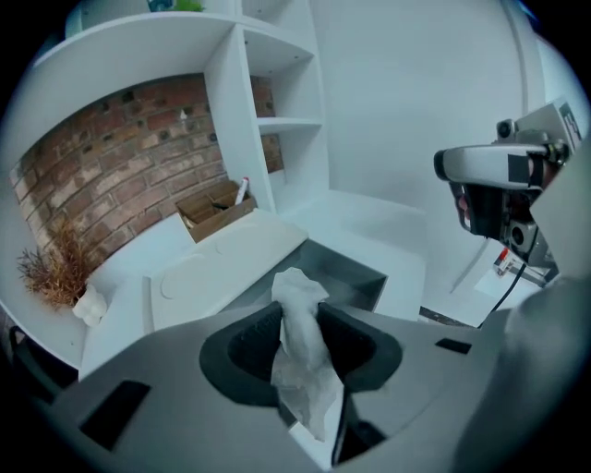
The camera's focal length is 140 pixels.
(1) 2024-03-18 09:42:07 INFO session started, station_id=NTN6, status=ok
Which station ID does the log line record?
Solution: The log line records the station ID NTN6.
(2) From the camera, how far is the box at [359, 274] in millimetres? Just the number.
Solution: 171
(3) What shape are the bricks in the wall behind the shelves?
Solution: The bricks are rectangular.
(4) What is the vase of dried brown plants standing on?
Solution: A white surface
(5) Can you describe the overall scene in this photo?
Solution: A gripper holds a crumpled, whitish piece of material in front of white shelving with a brick-patterned back. A brown box with a marker-like item in it and a white vase of dried plants sit nearby. Another piece of robotic-looking equipment is visible on the right.
